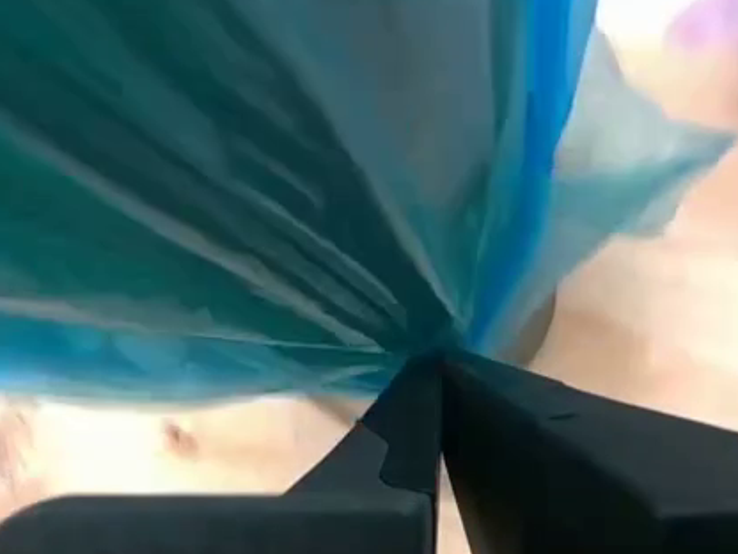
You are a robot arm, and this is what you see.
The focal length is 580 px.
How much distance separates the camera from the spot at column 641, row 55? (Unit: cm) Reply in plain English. Seen from the camera, the spot at column 641, row 55 lies at a depth of 26.3 cm.
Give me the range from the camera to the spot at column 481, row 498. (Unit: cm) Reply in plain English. From the lens, the spot at column 481, row 498 is about 8.1 cm away.
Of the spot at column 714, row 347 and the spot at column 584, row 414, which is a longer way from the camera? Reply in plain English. Of the spot at column 714, row 347 and the spot at column 584, row 414, the more remote from the camera is the spot at column 714, row 347.
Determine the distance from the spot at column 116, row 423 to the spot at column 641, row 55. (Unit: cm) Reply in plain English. Going straight from the spot at column 116, row 423 to the spot at column 641, row 55 covers 32.9 cm.
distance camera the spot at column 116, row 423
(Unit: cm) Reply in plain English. Looking through the camera, the spot at column 116, row 423 is about 32.0 cm away.
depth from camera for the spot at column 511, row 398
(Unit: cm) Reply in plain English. The range from the camera to the spot at column 511, row 398 is 7.3 cm.
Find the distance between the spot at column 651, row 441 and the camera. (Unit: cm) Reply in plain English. The spot at column 651, row 441 is at a depth of 5.6 cm.
